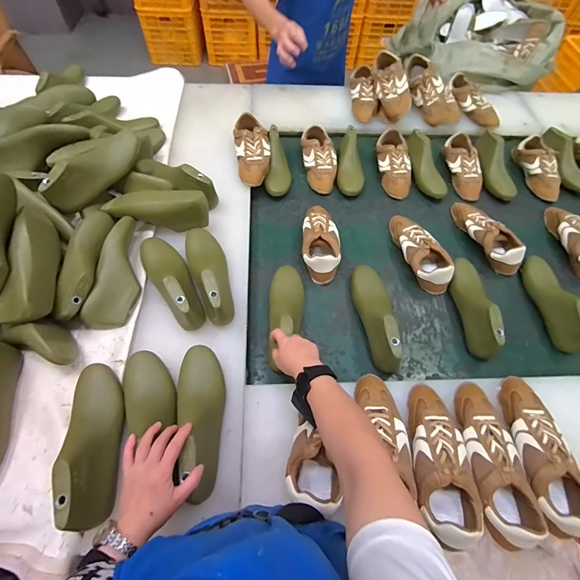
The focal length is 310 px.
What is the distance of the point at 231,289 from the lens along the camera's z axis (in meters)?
0.711

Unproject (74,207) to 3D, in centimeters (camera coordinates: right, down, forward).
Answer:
(-50.3, -19.2, 73.4)

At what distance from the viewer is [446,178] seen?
102.5cm

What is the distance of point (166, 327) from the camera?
0.657 metres

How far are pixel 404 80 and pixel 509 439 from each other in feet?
3.523

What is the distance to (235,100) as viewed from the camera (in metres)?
1.086

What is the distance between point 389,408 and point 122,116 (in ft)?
3.829

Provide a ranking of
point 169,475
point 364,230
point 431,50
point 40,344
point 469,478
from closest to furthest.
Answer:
point 169,475, point 469,478, point 40,344, point 364,230, point 431,50

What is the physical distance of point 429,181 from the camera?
0.943 meters

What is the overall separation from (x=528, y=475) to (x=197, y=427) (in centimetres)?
55.5

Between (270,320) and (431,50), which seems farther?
(431,50)

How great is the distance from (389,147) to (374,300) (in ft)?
1.837

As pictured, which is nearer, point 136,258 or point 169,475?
point 169,475

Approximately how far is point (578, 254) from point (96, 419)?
116.5 cm

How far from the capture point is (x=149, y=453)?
46.0cm

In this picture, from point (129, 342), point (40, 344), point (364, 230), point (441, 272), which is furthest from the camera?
point (364, 230)

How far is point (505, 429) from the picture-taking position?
570 millimetres

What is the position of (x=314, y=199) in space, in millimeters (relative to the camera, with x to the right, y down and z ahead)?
(73, -269, 934)

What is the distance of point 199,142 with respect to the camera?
978 millimetres

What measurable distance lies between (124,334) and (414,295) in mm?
674

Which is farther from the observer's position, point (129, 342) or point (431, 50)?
point (431, 50)

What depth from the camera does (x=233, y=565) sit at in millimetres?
201

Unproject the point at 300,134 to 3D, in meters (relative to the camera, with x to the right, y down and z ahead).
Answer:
(0.035, -0.509, 1.032)
